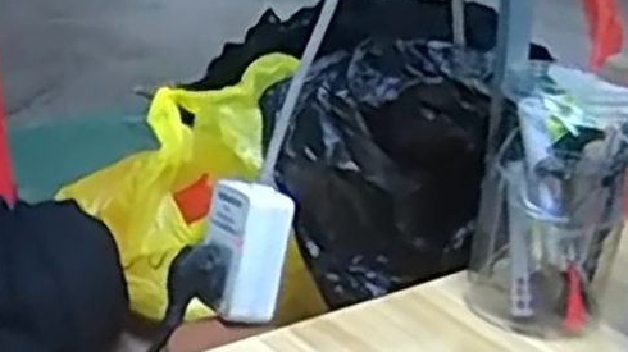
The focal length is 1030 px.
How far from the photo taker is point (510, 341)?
2.096ft

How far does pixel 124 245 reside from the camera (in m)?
0.886

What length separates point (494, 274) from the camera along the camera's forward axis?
0.699 metres

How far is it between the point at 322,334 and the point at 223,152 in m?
0.203

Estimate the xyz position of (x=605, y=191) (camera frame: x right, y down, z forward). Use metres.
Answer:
(0.167, 0.009, 0.625)

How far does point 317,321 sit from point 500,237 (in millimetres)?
128

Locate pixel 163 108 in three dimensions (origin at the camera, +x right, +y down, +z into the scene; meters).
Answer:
(-0.135, -0.061, 0.912)

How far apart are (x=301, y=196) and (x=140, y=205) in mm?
239

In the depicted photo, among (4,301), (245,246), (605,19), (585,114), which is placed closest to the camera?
(585,114)

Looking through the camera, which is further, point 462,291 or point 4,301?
point 4,301

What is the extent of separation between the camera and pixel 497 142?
645mm

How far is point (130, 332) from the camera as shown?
0.918 metres

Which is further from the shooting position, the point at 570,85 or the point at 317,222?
the point at 317,222

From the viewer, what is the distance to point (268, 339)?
60.9 cm

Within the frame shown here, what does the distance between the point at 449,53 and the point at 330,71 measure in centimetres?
8.1

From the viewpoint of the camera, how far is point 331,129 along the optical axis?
2.245 ft

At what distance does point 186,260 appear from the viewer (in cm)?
69.4

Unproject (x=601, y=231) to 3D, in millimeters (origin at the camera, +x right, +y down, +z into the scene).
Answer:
(168, 33, 636)

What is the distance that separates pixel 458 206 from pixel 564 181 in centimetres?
11.3

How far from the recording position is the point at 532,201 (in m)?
0.625

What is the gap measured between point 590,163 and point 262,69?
0.504 meters

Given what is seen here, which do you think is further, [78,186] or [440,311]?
[78,186]

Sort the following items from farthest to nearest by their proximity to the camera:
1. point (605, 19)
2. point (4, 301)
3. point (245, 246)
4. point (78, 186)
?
point (78, 186) → point (605, 19) → point (4, 301) → point (245, 246)
